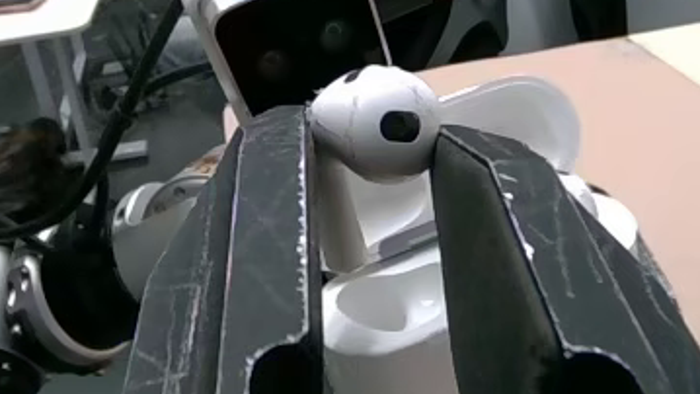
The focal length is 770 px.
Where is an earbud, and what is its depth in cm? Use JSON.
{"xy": [375, 116], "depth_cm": 9.7}
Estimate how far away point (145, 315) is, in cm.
6.3
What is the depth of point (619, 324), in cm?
6.2
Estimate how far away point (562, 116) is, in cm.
21.1
